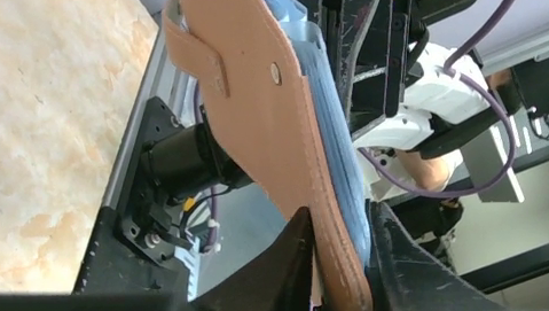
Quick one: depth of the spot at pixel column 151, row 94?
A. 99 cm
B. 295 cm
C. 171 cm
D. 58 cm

D

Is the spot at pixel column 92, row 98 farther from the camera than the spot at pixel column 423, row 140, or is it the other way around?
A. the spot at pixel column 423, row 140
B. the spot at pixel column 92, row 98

A

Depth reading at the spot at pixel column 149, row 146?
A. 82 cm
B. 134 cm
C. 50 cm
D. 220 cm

C

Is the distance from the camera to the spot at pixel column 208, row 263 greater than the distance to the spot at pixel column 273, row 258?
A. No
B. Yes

B

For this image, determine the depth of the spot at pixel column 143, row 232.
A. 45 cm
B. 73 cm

A

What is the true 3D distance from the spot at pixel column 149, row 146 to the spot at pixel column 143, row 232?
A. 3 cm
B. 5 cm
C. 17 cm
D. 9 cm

D

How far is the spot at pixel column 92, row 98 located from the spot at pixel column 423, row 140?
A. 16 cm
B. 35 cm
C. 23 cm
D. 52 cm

B

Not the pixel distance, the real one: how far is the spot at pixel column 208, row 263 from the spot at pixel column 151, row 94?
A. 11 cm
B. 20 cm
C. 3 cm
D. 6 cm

B

